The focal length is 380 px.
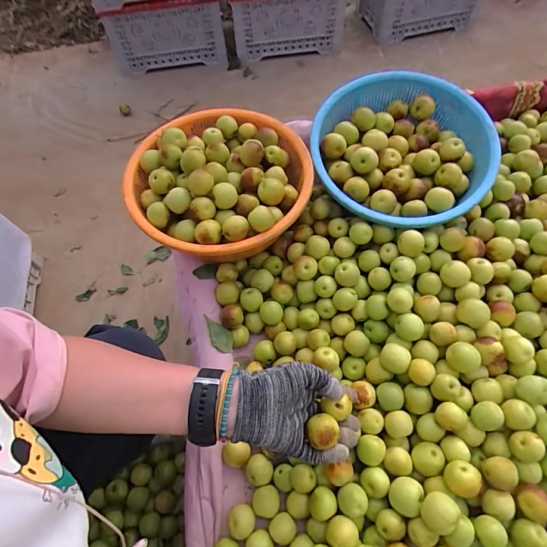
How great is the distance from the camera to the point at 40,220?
3.899 ft

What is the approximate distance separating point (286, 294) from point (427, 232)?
21.3cm

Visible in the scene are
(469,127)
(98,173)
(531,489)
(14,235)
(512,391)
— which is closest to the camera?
(531,489)

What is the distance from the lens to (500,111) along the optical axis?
2.264 ft

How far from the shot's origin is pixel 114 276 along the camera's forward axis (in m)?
1.061

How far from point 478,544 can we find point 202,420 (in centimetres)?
33.7

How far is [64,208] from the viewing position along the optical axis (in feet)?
3.974

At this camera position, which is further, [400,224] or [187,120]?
[187,120]

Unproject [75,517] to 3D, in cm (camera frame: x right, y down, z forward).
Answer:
(-15.0, 18.6, 28.8)

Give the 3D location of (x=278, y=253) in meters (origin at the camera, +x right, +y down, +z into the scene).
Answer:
(0.008, -0.030, 0.573)

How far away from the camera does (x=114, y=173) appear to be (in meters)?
1.230

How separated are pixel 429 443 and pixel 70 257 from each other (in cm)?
104.1

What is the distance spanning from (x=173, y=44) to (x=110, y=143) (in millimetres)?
480

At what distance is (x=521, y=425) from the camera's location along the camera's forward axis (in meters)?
0.419

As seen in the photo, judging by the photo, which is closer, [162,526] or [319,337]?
[319,337]

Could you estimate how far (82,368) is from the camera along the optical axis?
350 millimetres

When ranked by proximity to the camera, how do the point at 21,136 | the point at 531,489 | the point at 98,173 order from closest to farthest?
1. the point at 531,489
2. the point at 98,173
3. the point at 21,136

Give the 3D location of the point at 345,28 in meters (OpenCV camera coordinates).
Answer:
(0.276, -0.942, 1.456)

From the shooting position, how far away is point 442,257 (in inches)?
20.34

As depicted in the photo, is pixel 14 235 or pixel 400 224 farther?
pixel 14 235

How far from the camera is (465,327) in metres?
0.480

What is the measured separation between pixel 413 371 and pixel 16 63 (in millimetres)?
2041

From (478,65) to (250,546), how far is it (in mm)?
1821
